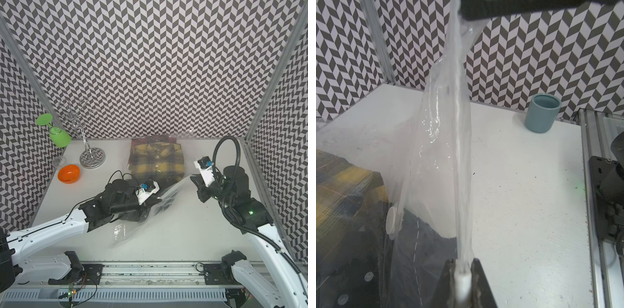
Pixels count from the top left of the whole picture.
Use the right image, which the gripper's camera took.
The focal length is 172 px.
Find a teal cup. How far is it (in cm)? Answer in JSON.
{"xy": [543, 113], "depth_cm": 43.0}
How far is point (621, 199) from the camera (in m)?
0.298
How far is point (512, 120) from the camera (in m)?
0.492
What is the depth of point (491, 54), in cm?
53.7
